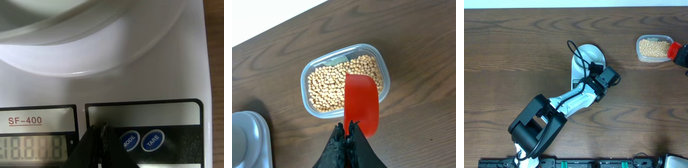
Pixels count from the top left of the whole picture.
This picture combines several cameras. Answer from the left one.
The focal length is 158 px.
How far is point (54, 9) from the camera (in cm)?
8.3
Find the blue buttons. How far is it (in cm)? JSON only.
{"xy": [153, 140], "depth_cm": 9.4}
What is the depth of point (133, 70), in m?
0.093
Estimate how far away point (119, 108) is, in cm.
9.4
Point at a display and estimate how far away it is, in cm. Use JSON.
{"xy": [24, 148], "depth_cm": 10.2}
